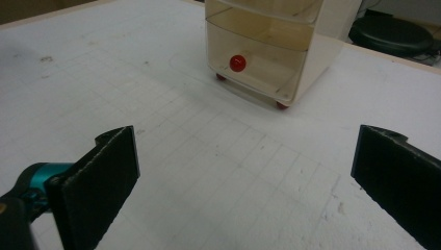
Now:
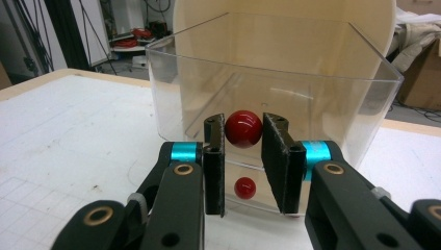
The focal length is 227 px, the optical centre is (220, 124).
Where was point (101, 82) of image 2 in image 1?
[171, 0]
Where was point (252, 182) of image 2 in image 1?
[243, 59]
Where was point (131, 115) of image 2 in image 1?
[186, 25]
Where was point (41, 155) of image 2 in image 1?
[118, 39]
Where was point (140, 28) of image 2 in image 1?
out of view
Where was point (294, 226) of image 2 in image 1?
[277, 113]
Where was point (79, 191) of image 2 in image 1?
[136, 62]
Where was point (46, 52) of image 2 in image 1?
out of view
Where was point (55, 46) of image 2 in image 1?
out of view
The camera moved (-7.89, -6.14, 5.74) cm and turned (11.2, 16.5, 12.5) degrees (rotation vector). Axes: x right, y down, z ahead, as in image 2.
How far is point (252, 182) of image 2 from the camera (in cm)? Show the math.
Same point in image 1: (243, 59)
Lens distortion: small
Without the rotation = (243, 59) rotated by (-11.2, -16.5, -12.5) degrees = (168, 108)
Shift in x = 168 - 252 = -84 px
Pixels from centre = 168 - 220 = -52 px
Depth = (focal length × move right - pixels from centre × move ahead) / shift = (227 × (-7.89) - (-52) × 5.74) / (-84) = (-1791.03 - (-298.48)) / (-84) = -1492.55 / (-84) = 17.8 cm
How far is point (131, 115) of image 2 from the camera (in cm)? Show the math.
Same point in image 1: (186, 25)
Lens distortion: small
Without the rotation = (186, 25) rotated by (-11.2, -16.5, -12.5) degrees = (101, 84)
Shift in y = 84 - 115 = -31 px
Pixels from centre = 84 - 124 = -40 px
Depth = (focal length × move down - pixels from centre × move ahead) / shift = (227 × (-6.14) - (-40) × 5.74) / (-31) = (-1393.78 - (-229.6)) / (-31) = -1164.18 / (-31) = 37.6 cm
